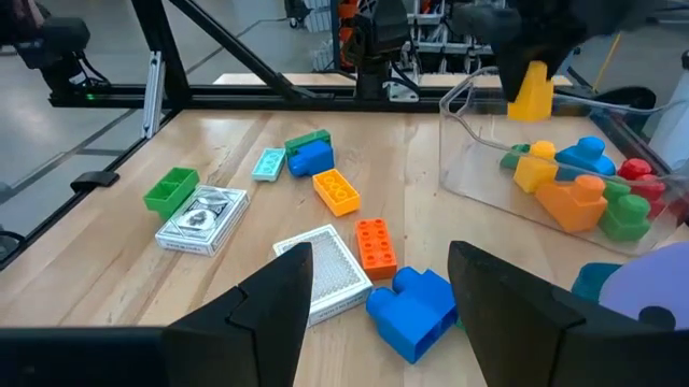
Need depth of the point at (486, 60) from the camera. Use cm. 199.0 centimetres
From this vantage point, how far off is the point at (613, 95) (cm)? 54.8 centimetres
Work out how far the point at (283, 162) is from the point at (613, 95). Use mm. 532 millimetres
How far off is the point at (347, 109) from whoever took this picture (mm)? 618 millimetres
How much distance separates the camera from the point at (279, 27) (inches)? 148.6 inches
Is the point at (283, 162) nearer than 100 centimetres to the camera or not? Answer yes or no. Yes
